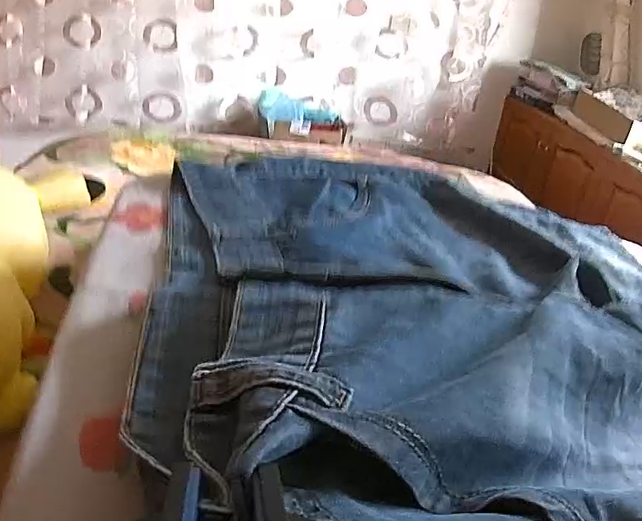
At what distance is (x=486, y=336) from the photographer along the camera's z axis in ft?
0.777

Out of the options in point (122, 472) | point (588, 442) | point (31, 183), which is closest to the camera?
point (122, 472)

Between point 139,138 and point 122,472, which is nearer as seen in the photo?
point 122,472

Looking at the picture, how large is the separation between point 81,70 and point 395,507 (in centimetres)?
208.2

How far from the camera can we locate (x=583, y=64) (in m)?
2.159

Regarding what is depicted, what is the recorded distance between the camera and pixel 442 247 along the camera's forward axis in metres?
0.380

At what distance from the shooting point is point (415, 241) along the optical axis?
1.230 feet

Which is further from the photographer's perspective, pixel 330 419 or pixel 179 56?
pixel 179 56

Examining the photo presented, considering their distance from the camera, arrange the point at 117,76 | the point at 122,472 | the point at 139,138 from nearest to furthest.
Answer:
the point at 122,472, the point at 139,138, the point at 117,76

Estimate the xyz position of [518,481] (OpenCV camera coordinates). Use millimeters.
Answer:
(82, 82, 170)

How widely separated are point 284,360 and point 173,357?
0.050 meters

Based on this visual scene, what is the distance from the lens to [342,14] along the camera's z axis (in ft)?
6.278

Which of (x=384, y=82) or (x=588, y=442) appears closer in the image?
(x=588, y=442)

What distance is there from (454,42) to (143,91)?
4.468 ft

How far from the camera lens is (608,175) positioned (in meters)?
1.650

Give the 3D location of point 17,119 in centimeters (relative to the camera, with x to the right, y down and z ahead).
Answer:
(-124.8, -66.8, 176.7)

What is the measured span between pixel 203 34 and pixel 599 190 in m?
1.653

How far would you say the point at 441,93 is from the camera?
214.1 cm

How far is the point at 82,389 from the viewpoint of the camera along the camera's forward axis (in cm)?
21.1

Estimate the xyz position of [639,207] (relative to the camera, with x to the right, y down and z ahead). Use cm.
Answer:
(115.6, -24.4, 150.8)

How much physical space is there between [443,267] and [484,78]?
214.4cm

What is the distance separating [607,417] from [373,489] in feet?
0.517

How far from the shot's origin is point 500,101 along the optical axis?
7.364 ft
